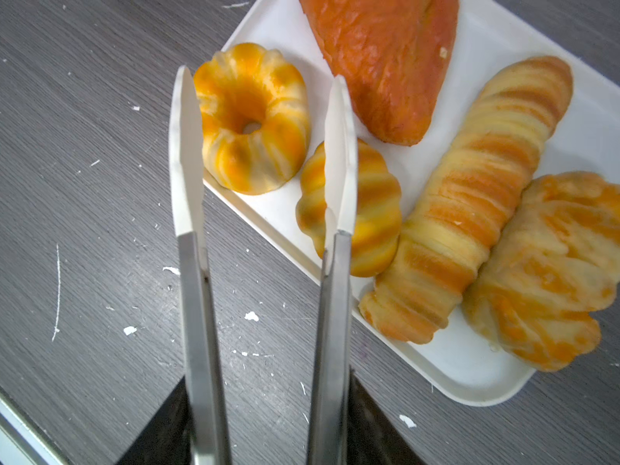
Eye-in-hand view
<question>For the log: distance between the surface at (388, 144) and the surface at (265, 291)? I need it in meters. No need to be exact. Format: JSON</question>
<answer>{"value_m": 0.14}</answer>
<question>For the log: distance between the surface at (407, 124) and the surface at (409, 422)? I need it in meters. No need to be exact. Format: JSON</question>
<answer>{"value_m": 0.20}</answer>
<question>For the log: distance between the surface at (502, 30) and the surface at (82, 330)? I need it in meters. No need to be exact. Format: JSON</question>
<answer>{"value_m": 0.40}</answer>
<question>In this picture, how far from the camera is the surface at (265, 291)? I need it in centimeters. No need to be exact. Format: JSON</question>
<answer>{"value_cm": 21}</answer>
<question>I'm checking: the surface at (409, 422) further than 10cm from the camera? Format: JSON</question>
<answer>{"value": true}</answer>
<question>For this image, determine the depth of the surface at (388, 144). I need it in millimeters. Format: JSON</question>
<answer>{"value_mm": 211}</answer>
